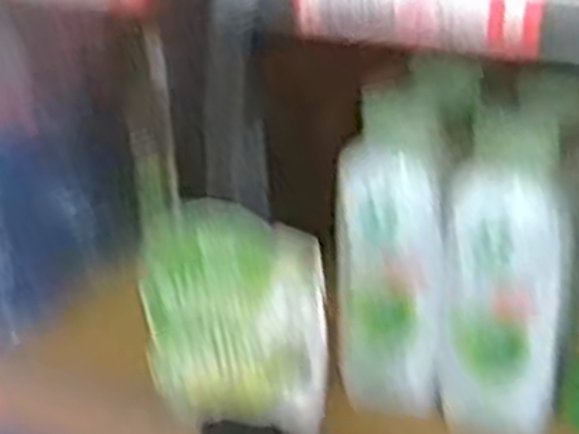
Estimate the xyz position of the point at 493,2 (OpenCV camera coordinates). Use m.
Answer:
(0.071, -0.075, 0.365)

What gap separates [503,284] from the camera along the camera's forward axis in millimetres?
492

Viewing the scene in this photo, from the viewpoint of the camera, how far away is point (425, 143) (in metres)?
0.52

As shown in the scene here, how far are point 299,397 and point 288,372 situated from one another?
0.041ft

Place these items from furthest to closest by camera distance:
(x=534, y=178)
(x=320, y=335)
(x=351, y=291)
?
(x=351, y=291)
(x=534, y=178)
(x=320, y=335)

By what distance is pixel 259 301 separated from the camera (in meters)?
0.45

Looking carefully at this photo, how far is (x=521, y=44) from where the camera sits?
1.196 ft

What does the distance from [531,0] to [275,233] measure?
139 mm

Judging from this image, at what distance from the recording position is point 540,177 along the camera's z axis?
0.48m

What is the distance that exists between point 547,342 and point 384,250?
9.2 cm

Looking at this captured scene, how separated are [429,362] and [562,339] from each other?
71 millimetres

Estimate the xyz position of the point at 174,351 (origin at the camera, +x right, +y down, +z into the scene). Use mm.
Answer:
(-52, 61, 483)

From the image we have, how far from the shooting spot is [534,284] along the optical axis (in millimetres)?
495

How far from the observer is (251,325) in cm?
45.6

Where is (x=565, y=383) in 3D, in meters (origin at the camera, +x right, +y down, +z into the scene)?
(0.138, 0.084, 0.517)

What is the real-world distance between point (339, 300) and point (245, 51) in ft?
0.60

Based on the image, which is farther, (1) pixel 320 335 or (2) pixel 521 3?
(1) pixel 320 335

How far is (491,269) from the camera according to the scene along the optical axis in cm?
49.1

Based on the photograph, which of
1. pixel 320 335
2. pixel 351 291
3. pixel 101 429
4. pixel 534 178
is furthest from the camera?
pixel 101 429

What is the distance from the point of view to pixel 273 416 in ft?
1.56

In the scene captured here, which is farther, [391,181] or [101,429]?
[101,429]

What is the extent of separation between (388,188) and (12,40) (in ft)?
0.80

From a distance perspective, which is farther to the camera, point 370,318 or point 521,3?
point 370,318
